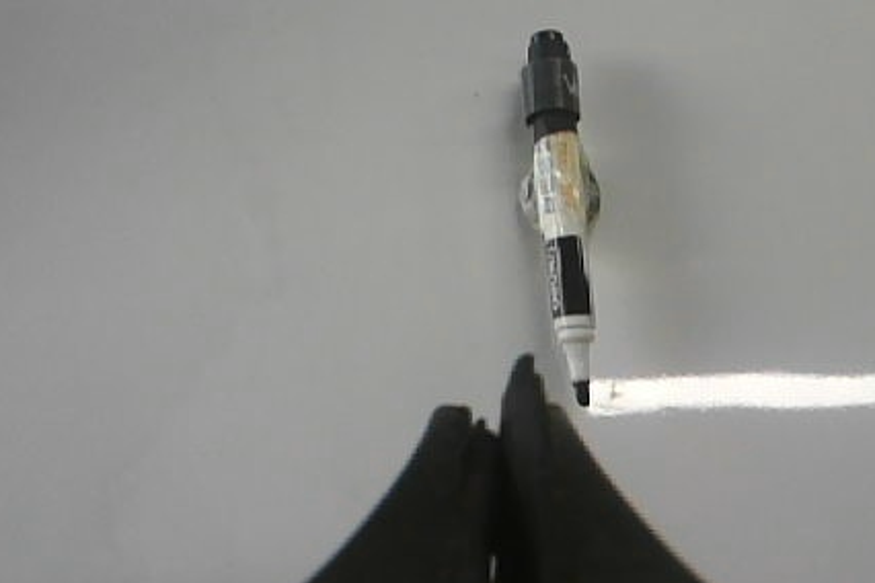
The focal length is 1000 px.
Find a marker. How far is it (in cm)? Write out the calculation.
Position in the image: (557, 222)
Opposite edges: (532, 36), (589, 359)
Size in the image = sqrt((589 - 532)^2 + (359 - 36)^2) = 328 px
Physical size: about 11.9 cm
Distance from the camera = focal length * physical size / size in the image = 1000 * 11.9 / 328 = 36.3 cm
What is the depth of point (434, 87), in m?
0.39
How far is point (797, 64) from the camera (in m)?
0.39
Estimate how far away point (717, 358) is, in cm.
36.1
